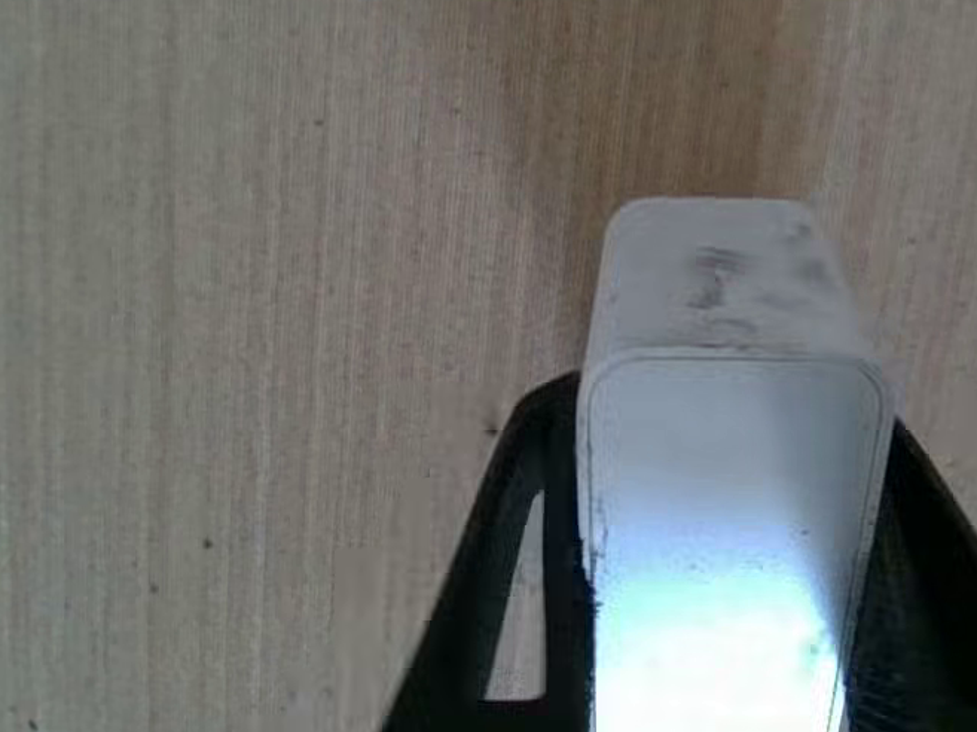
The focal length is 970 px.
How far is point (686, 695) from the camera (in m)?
0.108
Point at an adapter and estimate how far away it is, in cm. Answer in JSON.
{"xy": [729, 502], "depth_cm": 9.7}
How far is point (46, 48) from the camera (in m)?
0.155
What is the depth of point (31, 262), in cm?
16.1
